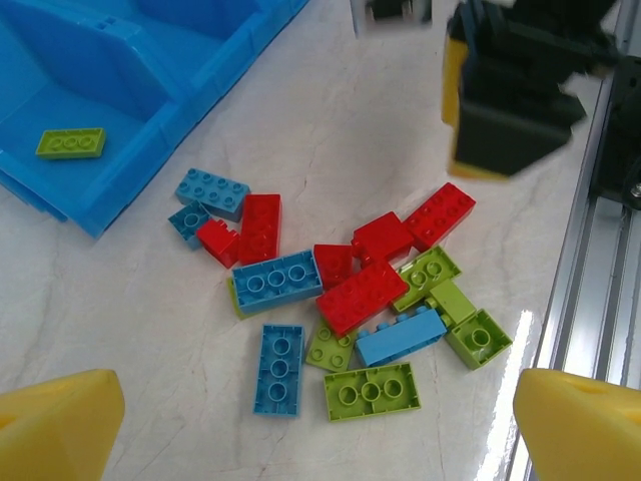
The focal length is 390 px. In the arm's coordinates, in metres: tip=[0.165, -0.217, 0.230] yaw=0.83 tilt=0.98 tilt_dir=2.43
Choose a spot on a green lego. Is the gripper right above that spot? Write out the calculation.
Green lego: at (362, 393)
Going straight down, the gripper lands at: (332, 441)
Gap right in the picture ≈ 0.023 m
Gap up in the picture ≈ 0.029 m
Picture right, in the arm's axes = (cos(yaw), sin(yaw)) = (cos(0.83), sin(0.83)) = (0.675, 0.738)
Picture up, in the arm's axes = (-sin(yaw), cos(yaw)) = (-0.738, 0.675)
Move = gap right * picture right + gap up * picture up = 0.023 * (0.675, 0.738) + 0.029 * (-0.738, 0.675) = (-0.006, 0.037) m
Goal = tip + move = (0.165, -0.217) + (-0.006, 0.037) = (0.159, -0.180) m
Length of the move = sqrt((-0.006)^2 + 0.037^2) = 0.037 m
Lined up (within 0.02 m)? 0.037 >= 0.02, so no
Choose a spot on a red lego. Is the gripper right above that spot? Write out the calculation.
Red lego: at (442, 212)
Going straight down, the gripper lands at: (332, 441)
Gap right in the picture ≈ 0.101 m
Gap up in the picture ≈ 0.175 m
Picture right, in the arm's axes = (cos(yaw), sin(yaw)) = (cos(0.83), sin(0.83)) = (0.675, 0.738)
Picture up, in the arm's axes = (-sin(yaw), cos(yaw)) = (-0.738, 0.675)
Move = gap right * picture right + gap up * picture up = 0.101 * (0.675, 0.738) + 0.175 * (-0.738, 0.675) = (-0.061, 0.193) m
Goal = tip + move = (0.165, -0.217) + (-0.061, 0.193) = (0.104, -0.024) m
Length of the move = sqrt((-0.061)^2 + 0.193^2) = 0.202 m
Lined up (within 0.02 m)? 0.202 >= 0.02, so no
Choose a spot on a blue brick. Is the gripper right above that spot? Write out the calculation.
Blue brick: at (413, 333)
Going straight down, the gripper lands at: (332, 441)
Gap right in the picture ≈ 0.060 m
Gap up in the picture ≈ 0.067 m
Picture right, in the arm's axes = (cos(yaw), sin(yaw)) = (cos(0.83), sin(0.83)) = (0.675, 0.738)
Picture up, in the arm's axes = (-sin(yaw), cos(yaw)) = (-0.738, 0.675)
Move = gap right * picture right + gap up * picture up = 0.060 * (0.675, 0.738) + 0.067 * (-0.738, 0.675) = (-0.009, 0.090) m
Goal = tip + move = (0.165, -0.217) + (-0.009, 0.090) = (0.156, -0.127) m
Length of the move = sqrt((-0.009)^2 + 0.090^2) = 0.090 m
Lined up (within 0.02 m)? 0.090 >= 0.02, so no
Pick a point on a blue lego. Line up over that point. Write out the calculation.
Blue lego: at (267, 285)
Going straight down, the gripper lands at: (332, 441)
Gap right in the picture ≈ -0.044 m
Gap up in the picture ≈ 0.103 m
Picture right, in the arm's axes = (cos(yaw), sin(yaw)) = (cos(0.83), sin(0.83)) = (0.675, 0.738)
Picture up, in the arm's axes = (-sin(yaw), cos(yaw)) = (-0.738, 0.675)
Move = gap right * picture right + gap up * picture up = -0.044 * (0.675, 0.738) + 0.103 * (-0.738, 0.675) = (-0.106, 0.037) m
Goal = tip + move = (0.165, -0.217) + (-0.106, 0.037) = (0.059, -0.180) m
Length of the move = sqrt((-0.106)^2 + 0.037^2) = 0.112 m
Lined up already (within 0.02 m)? 0.112 >= 0.02, so no
